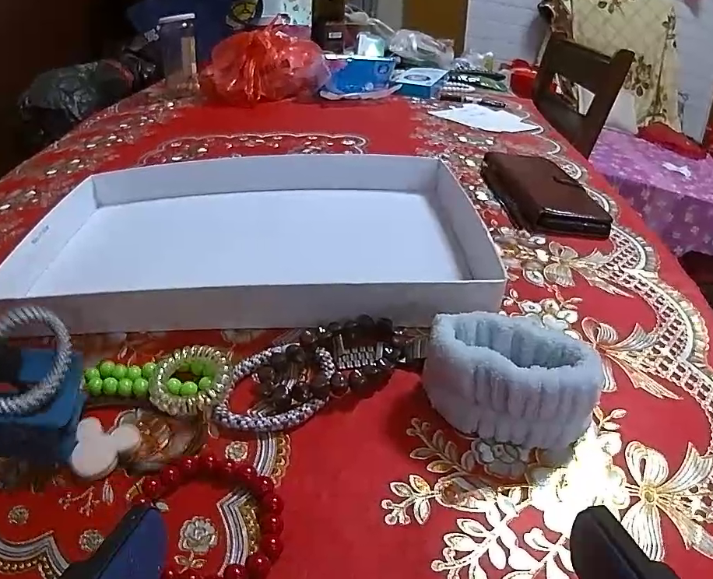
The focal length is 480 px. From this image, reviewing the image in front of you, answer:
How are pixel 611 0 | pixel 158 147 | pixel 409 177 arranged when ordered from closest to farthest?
pixel 409 177 < pixel 158 147 < pixel 611 0

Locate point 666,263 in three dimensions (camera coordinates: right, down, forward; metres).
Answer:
(0.274, -0.034, 0.366)

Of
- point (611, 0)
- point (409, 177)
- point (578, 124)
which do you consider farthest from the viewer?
point (611, 0)

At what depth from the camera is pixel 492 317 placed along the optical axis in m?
0.214

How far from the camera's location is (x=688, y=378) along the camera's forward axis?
24.6 centimetres

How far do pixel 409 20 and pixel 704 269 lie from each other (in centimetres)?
207.3

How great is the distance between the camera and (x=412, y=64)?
1.043 meters

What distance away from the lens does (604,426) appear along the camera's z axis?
8.49 inches

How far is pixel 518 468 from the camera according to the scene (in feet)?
0.642

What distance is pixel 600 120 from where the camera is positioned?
0.728 meters

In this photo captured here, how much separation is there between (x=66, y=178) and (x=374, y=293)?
0.479 meters

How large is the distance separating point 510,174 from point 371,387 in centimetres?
31.0

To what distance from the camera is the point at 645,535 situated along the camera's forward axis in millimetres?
162

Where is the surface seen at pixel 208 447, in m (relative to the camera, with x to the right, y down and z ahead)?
(-0.067, 0.070, 0.201)

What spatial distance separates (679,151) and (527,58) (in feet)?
3.402

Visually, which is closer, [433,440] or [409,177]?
[433,440]

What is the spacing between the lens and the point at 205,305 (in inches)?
10.07

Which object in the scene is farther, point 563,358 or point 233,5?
point 233,5

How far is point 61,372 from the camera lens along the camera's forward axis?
0.193 m

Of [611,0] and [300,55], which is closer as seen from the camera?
[300,55]

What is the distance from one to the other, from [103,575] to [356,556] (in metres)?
0.113

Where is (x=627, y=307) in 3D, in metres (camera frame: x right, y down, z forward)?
(0.194, 0.006, 0.306)

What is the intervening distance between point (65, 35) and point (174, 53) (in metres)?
0.690
